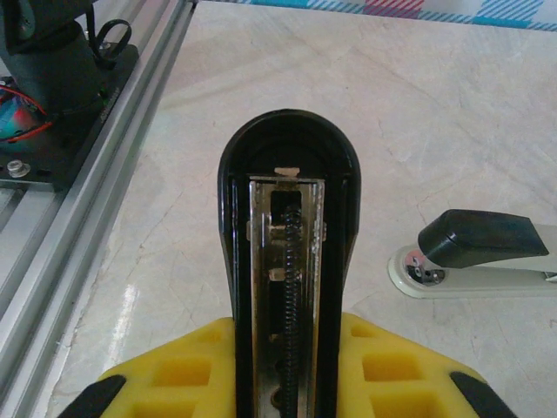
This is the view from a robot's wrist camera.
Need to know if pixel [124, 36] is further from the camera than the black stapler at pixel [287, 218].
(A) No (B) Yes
(B)

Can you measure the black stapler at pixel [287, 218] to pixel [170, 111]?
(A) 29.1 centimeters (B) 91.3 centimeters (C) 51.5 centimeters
(A)

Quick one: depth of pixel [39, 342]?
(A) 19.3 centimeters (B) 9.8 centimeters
(A)

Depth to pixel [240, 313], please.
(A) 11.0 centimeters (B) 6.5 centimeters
(B)

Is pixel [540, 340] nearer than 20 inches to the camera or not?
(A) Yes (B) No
(A)

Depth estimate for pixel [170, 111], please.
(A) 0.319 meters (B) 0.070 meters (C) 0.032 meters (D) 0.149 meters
(A)

